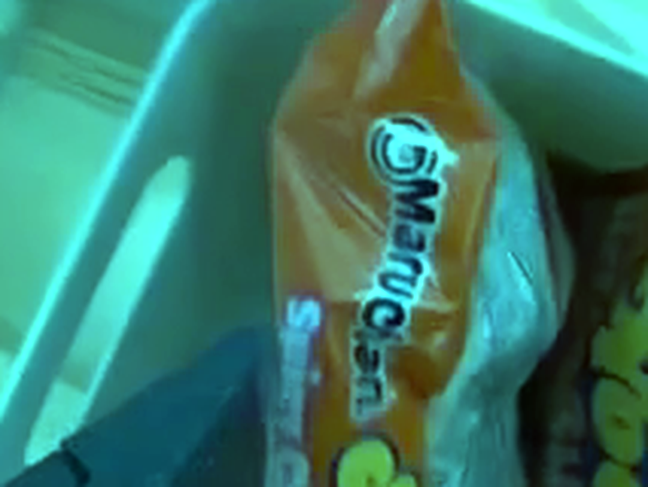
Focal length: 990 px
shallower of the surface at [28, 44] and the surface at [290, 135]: The surface at [290, 135].
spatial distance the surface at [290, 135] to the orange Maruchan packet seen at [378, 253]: 2 centimetres.
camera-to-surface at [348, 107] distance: 12 centimetres.
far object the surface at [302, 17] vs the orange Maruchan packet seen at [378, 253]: The surface at [302, 17].
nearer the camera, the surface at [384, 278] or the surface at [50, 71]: The surface at [384, 278].
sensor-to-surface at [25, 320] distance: 24 centimetres.
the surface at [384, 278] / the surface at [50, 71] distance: 15 centimetres.
